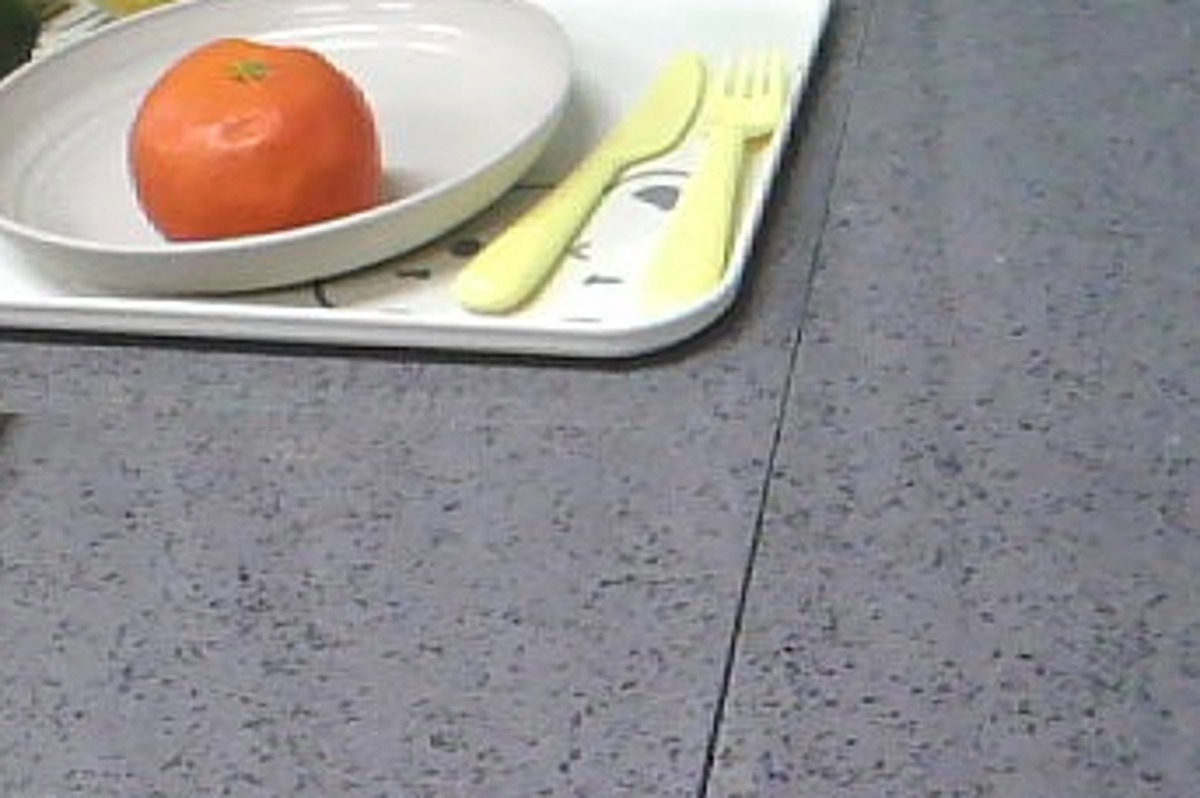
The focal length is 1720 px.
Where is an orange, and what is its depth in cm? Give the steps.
Location: (250, 141)
Edge pixels: (131, 151), (371, 119)
Span in pixels = sqrt((371 - 131)^2 + (151 - 119)^2) = 242 px
Real span ≈ 6.8 cm
Depth = focal length * real span / span in pixels = 1720 * 6.8 / 242 = 48.3 cm
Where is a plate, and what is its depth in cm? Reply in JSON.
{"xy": [460, 71], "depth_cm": 61.4}
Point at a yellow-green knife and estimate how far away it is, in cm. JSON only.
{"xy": [523, 257], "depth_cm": 50.0}
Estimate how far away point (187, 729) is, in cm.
37.3
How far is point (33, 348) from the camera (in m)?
0.508
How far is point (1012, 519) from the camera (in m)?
0.399
